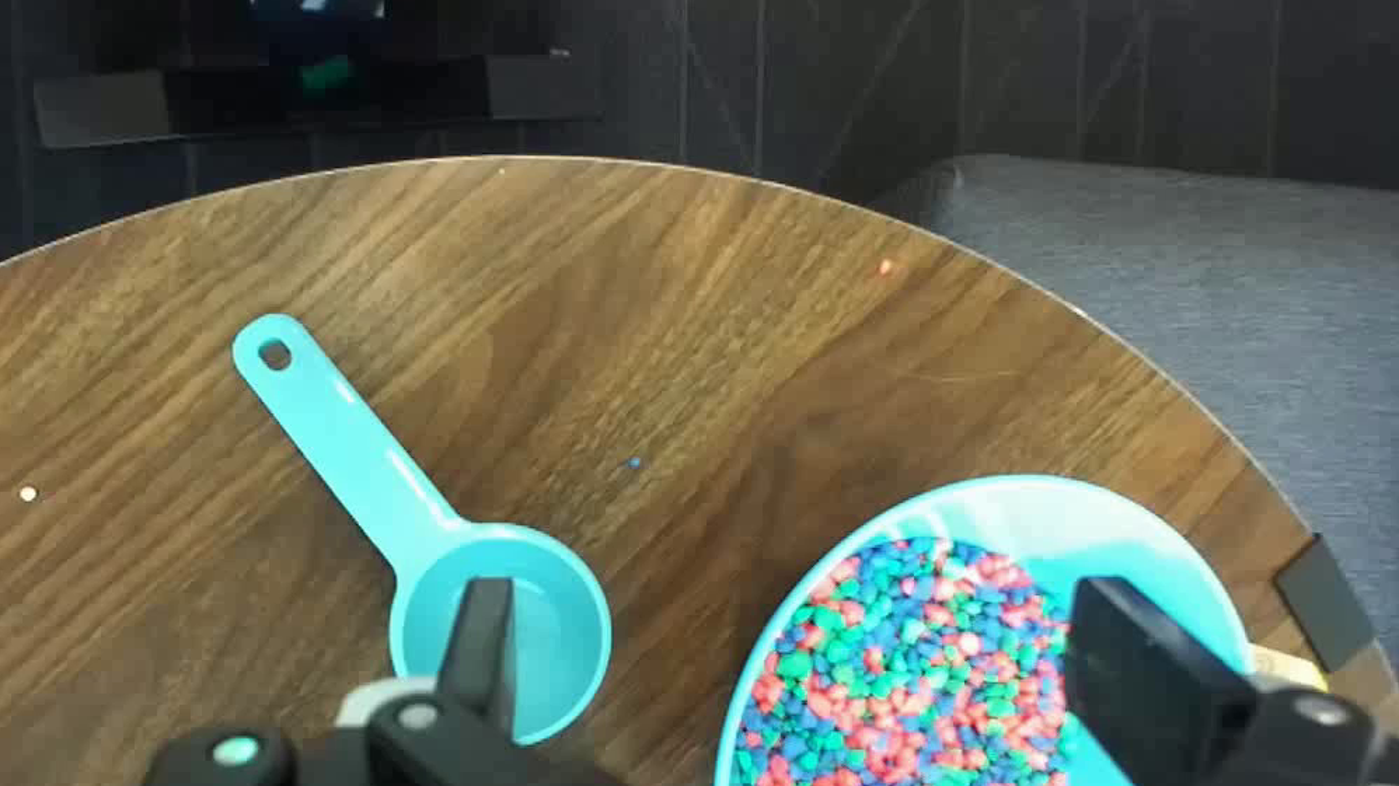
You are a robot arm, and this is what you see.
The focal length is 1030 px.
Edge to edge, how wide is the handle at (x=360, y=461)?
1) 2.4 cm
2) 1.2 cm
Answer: 1)
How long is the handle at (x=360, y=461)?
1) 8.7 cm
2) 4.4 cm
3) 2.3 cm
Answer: 1)
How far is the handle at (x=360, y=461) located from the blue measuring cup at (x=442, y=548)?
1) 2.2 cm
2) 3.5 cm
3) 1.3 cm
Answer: 2)
